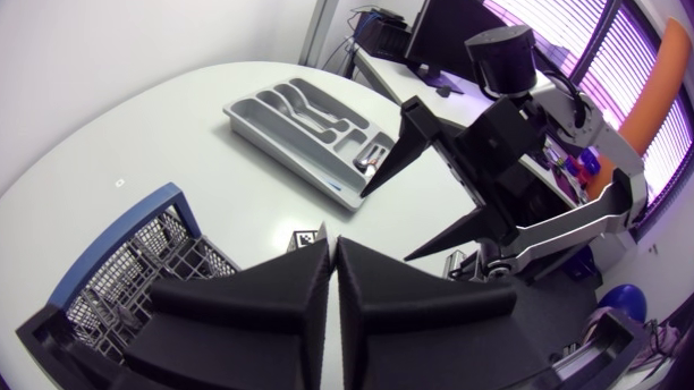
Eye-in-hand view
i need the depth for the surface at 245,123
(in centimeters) The surface at 245,123 sits about 48.1 cm away.
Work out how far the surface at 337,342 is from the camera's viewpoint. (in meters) Depth: 0.339 m.
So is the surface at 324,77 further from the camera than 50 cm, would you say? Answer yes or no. yes
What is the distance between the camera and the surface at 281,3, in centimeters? The surface at 281,3 sits about 80.9 cm away.
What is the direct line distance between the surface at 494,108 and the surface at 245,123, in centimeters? 46.2 cm
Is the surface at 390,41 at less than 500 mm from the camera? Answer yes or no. no
